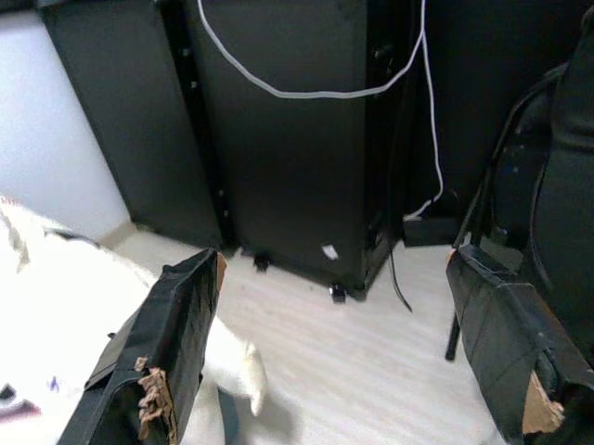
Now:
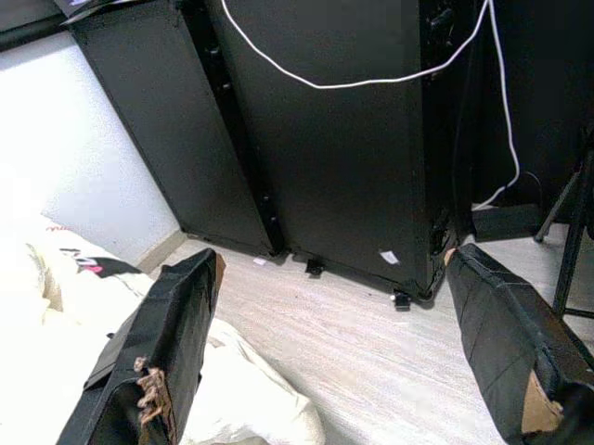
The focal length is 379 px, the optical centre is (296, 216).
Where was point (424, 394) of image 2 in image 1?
[353, 373]
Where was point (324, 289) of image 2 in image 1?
[270, 282]
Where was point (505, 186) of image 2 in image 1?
[431, 200]
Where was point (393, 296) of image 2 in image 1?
[331, 289]
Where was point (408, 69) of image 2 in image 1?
[355, 85]
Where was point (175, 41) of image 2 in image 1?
[150, 38]
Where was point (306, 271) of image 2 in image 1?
[254, 264]
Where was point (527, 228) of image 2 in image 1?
[448, 237]
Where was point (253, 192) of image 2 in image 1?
[210, 186]
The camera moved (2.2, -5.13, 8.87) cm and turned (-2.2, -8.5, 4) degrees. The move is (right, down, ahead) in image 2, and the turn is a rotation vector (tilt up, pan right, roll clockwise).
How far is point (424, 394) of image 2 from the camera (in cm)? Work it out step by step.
In image 1: (353, 373)
Lens distortion: small
With the camera's turn undone = (353, 373) rotated by (2.2, 8.5, -4) degrees = (422, 355)
Disparity in y = 355 - 394 = -39 px
Pixels from centre = 355 - 216 = 139 px
Depth = (focal length * move down - pixels from centre * move ahead) / disparity = (379 * (-5.13) - 139 * 8.87) / (-39) = (-1944.27 - 1232.93) / (-39) = -3177.2 / (-39) = 81.5 cm
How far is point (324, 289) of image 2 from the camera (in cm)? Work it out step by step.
In image 1: (270, 282)
Lens distortion: small
With the camera's turn undone = (270, 282) rotated by (2.2, 8.5, -4) degrees = (330, 267)
Disparity in y = 267 - 289 = -22 px
Pixels from centre = 267 - 216 = 51 px
Depth = (focal length * move down - pixels from centre * move ahead) / disparity = (379 * (-5.13) - 51 * 8.87) / (-22) = (-1944.27 - 452.37) / (-22) = -2396.64 / (-22) = 108.9 cm
